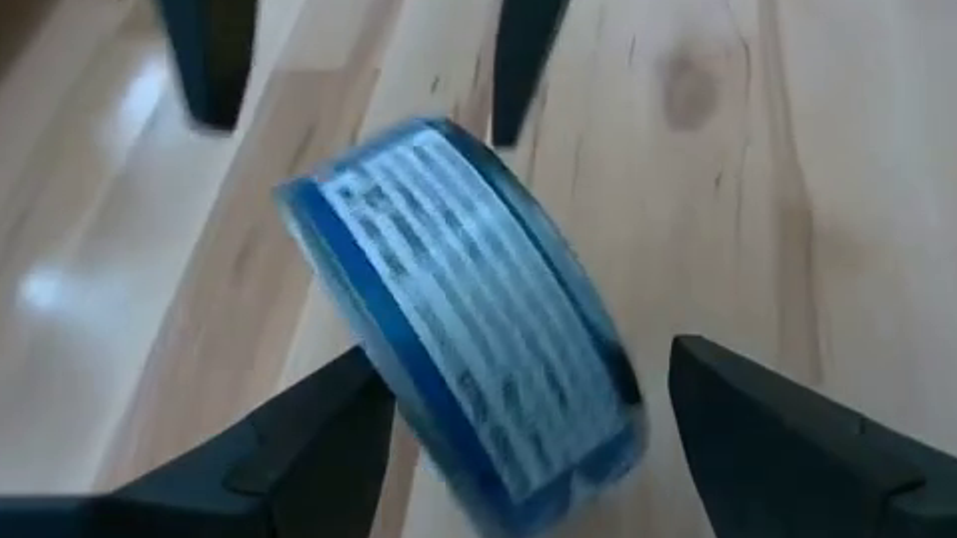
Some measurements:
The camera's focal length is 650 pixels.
Q: In the gripper's camera frame: up or down to point at the tin @ <460, 341>?
A) down
B) up
A: B
Q: Is the tin @ <460, 341> leftwards compared to the claw?
A) Yes
B) No
A: A
